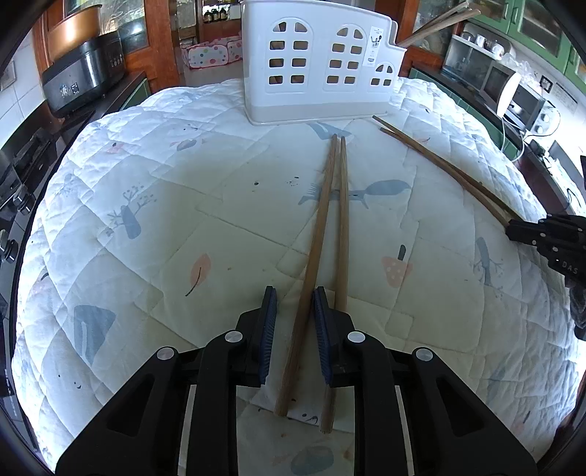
What depth does the camera see the quilted cloth at (164, 219) at in centimetres? Format: JSON
=> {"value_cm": 15.0}
Say the depth of pixel (158, 343). Give it in centimetres. Format: JSON
=> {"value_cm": 10.3}
Find the distance between the white utensil basket at (318, 66) and the camera. Give it in centimetres. Format: JSON
=> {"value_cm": 18.0}
What depth does the camera see pixel (384, 197) at in centimetres? Format: JSON
=> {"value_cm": 17.6}
